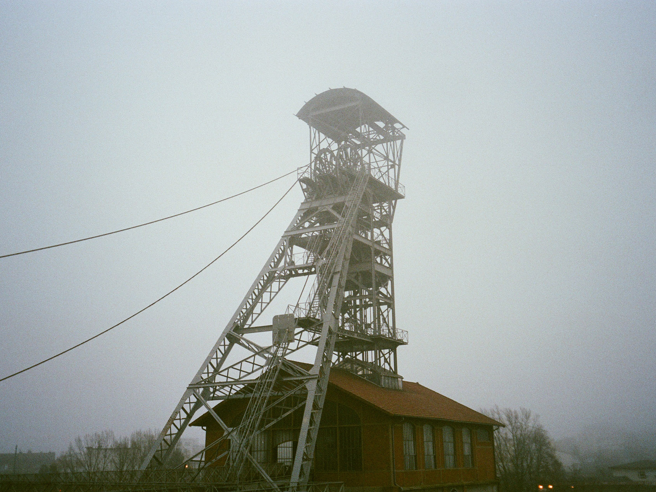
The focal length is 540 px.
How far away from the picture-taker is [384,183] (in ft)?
94.3

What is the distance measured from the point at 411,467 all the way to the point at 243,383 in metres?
8.07

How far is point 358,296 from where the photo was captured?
89.7ft

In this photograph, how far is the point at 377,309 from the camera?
2722 centimetres

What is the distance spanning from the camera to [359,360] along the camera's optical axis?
26.5 m

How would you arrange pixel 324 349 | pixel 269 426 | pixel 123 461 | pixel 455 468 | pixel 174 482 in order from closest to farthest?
pixel 174 482
pixel 269 426
pixel 324 349
pixel 455 468
pixel 123 461

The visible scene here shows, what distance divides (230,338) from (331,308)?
4.23 metres

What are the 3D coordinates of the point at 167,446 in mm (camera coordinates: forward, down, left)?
(19134, 7061, 5647)

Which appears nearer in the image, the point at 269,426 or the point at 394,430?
the point at 269,426

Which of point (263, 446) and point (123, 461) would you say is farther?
point (123, 461)

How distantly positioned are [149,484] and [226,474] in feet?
11.0

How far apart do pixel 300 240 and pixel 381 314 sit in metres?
5.53

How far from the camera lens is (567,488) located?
38979mm

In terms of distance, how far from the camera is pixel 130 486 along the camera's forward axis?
12760mm

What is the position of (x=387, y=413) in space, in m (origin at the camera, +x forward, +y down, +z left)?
(20.53, 6.34, -2.26)

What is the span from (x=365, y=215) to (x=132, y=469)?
1630 cm

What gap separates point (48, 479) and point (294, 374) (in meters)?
8.87

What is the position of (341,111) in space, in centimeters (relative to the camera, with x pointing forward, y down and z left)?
(2932, -730, -73)

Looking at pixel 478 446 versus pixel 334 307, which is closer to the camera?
pixel 334 307

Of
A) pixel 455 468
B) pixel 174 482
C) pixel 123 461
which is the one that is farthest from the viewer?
pixel 123 461

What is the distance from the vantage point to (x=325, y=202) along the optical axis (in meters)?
26.4

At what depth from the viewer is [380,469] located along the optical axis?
20.8 m

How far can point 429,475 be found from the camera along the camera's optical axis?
23.1 metres
